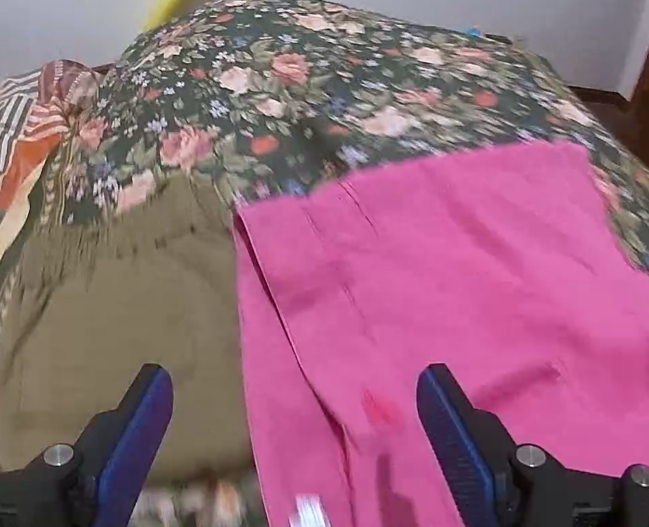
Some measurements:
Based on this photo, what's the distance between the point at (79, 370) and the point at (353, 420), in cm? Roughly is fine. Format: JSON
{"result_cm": 15}
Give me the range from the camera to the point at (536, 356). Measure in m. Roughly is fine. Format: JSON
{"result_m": 0.23}
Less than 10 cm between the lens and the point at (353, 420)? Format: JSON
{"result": false}
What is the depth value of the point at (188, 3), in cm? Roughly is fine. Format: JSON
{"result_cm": 112}
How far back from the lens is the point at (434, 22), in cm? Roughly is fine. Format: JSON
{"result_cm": 140}
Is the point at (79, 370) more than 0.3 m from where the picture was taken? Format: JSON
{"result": false}
